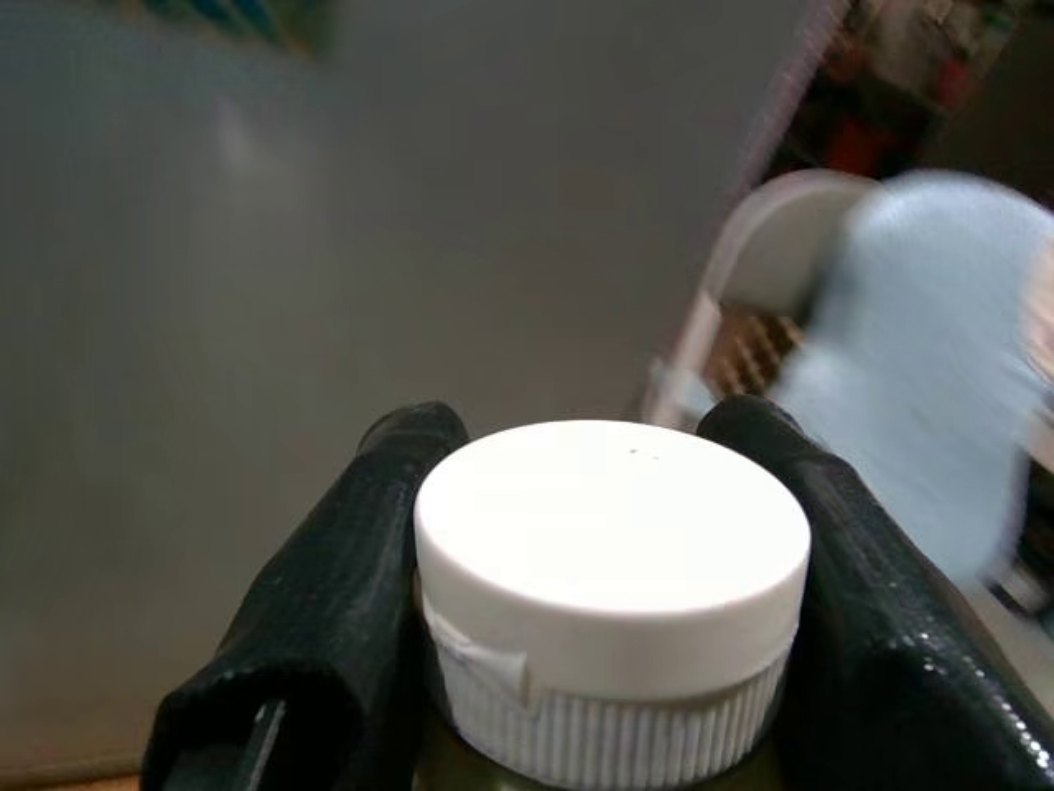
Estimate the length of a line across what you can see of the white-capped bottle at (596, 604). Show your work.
Physical span ≈ 3.4 cm
Endpoints: (425, 617), (803, 590)
Apparent span = √((803 − 425)² + (617 − 590)²) = 379 px
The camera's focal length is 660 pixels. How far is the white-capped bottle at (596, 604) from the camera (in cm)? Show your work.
Distance = focal length × physical span / apparent span = 660 × 3.4 / 379 = 5.9 cm
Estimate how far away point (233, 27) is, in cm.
23.9
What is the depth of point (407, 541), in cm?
6.5
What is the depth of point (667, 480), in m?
0.068
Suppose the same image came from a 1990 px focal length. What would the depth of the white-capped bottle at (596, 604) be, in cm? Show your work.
Distance = focal length × physical span / apparent span = 1990 × 3.4 / 379 = 17.9 cm
